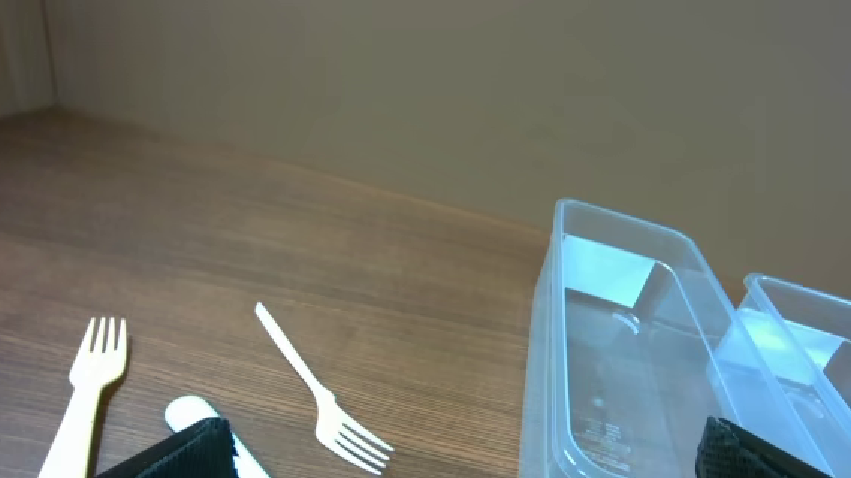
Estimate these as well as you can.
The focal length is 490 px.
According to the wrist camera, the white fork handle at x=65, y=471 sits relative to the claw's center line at 116 millimeters down.
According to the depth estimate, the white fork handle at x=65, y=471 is 230 millimeters from the camera.
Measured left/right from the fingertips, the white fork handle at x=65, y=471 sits 193 millimeters left.
